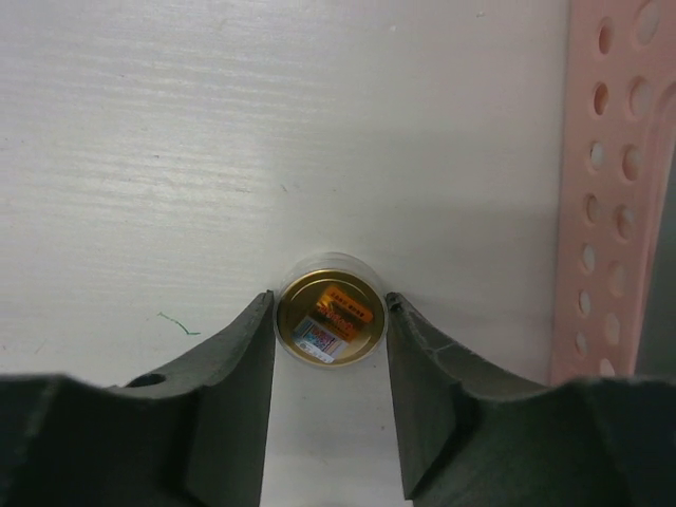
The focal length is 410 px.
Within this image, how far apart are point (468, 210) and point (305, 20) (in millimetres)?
79

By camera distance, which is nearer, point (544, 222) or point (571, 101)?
point (571, 101)

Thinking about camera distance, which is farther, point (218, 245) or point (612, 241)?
point (218, 245)

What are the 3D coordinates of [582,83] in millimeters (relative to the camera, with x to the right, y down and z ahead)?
(66, -46, 110)

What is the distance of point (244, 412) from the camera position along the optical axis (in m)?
0.10

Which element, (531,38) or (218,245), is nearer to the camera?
(531,38)

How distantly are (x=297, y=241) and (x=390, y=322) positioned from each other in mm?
43

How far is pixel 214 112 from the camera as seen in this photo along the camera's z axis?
0.432 ft

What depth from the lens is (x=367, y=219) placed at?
5.59 inches

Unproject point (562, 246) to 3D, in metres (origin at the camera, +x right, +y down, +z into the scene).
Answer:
(0.073, -0.003, 0.133)

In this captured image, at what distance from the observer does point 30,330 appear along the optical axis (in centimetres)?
15.9

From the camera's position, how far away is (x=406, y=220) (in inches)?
5.59

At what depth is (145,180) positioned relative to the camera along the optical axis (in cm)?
13.9

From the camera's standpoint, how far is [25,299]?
6.07 inches

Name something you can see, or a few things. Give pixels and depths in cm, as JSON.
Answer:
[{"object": "gold jar lid", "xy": [329, 317], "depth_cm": 13.8}]

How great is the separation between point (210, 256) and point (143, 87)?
5.9 cm

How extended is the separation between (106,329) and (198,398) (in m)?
0.12

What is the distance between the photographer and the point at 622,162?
0.314 feet
